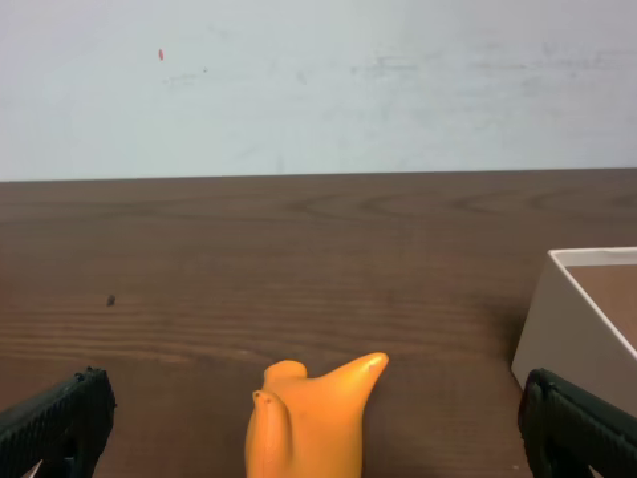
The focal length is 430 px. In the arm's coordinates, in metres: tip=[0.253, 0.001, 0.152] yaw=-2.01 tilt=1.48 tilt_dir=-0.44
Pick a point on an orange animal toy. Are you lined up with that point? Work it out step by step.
Orange animal toy: at (304, 426)
Where the gripper would land, going straight down: below the picture
Offset right in the picture ≈ -0.004 m
Offset up in the picture ≈ 0.062 m
Picture right, in the arm's axes = (cos(yaw), sin(yaw)) = (cos(-2.01), sin(-2.01)) = (-0.425, -0.905)
Picture up, in the arm's axes = (-sin(yaw), cos(yaw)) = (0.905, -0.425)
Move = offset right × picture right + offset up × picture up = -0.004 × (-0.425, -0.905) + 0.062 × (0.905, -0.425) = (0.058, -0.023) m
New position = tip + move = (0.253, 0.001) + (0.058, -0.023) = (0.311, -0.022) m
Length of the move = √(0.058² + (-0.023)²) = 0.062 m
Lined up (within 0.02 m)? 0.062 ≥ 0.02, so no
